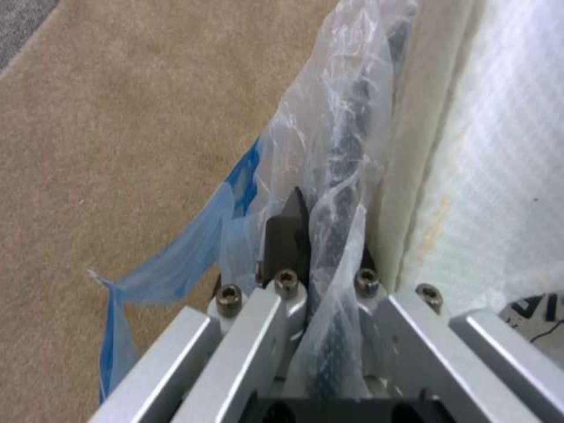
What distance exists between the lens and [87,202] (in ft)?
1.200

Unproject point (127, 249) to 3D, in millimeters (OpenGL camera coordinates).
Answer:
(-196, -33, -362)

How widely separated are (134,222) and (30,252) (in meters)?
0.111

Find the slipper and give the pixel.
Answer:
(487,147)

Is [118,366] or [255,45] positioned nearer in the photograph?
[118,366]

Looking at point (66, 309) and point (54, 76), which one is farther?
point (54, 76)

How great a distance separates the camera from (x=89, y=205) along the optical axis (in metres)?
0.365

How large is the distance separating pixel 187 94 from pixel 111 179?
0.156 meters

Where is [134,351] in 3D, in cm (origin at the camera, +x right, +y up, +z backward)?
(-17.0, -11.7, -32.9)

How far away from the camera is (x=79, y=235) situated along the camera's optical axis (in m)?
0.350

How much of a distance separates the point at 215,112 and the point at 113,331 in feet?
0.921

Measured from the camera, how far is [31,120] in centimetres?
37.8

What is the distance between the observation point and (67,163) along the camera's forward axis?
37.3 centimetres

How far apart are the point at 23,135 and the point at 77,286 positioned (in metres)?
0.173

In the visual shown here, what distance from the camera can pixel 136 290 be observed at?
0.346 meters

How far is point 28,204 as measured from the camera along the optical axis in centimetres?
34.4

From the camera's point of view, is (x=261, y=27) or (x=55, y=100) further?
(x=261, y=27)

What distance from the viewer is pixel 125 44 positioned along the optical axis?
1.518 ft
